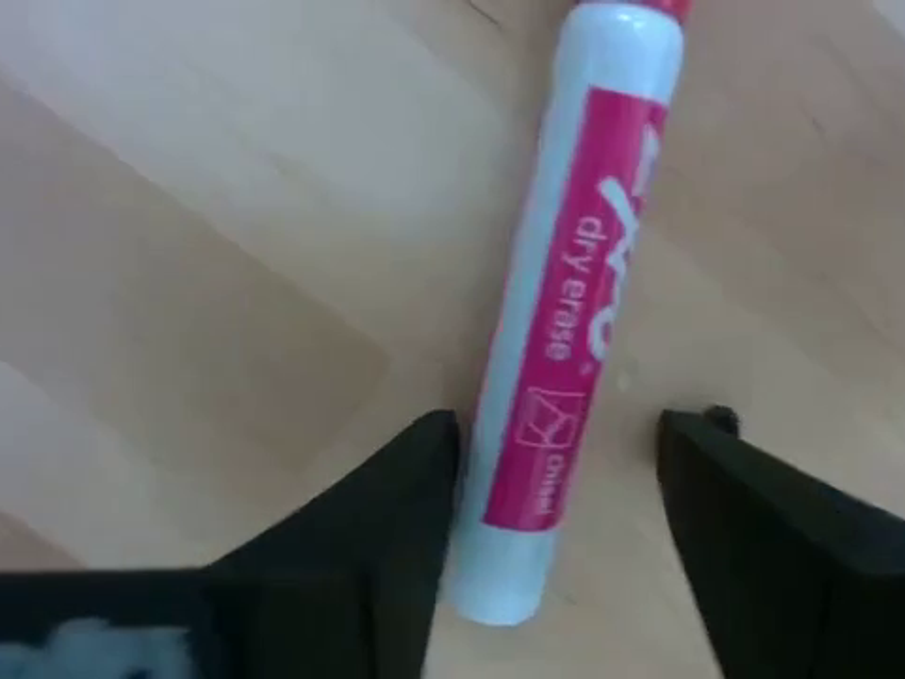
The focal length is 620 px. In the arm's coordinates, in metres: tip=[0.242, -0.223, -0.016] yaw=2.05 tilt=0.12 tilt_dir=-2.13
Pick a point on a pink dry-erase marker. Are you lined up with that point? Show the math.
Pink dry-erase marker: at (617, 65)
Where the gripper would land: (567, 437)
Offset right in the image ≈ 0.004 m
Offset up in the image ≈ 0.059 m
Image right, in the arm's axes = (cos(yaw), sin(yaw)) = (cos(2.05), sin(2.05)) = (-0.461, 0.887)
Image up, in the arm's axes = (-sin(yaw), cos(yaw)) = (-0.887, -0.461)
Move = offset right * image right + offset up * image up = 0.004 * (-0.461, 0.887) + 0.059 * (-0.887, -0.461) = (-0.054, -0.024) m
Target = tip + move = (0.242, -0.223) + (-0.054, -0.024) = (0.188, -0.247) m
Length of the move = sqrt((-0.054)^2 + (-0.024)^2) = 0.059 m
Lined up (within 0.02 m)? 0.059 >= 0.02, so no
